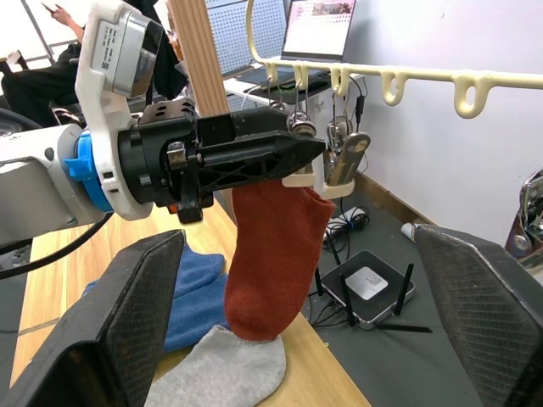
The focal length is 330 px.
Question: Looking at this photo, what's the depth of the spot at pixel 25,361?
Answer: 364 mm

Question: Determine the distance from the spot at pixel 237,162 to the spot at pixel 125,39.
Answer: 81 mm

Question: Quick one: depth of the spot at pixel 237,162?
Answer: 180 mm

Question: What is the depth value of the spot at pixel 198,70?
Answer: 485 mm

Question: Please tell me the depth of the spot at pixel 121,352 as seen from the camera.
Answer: 63 mm

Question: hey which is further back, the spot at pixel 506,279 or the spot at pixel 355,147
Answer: The spot at pixel 355,147

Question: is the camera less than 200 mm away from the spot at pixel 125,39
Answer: Yes

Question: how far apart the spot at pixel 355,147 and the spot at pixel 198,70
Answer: 378 mm

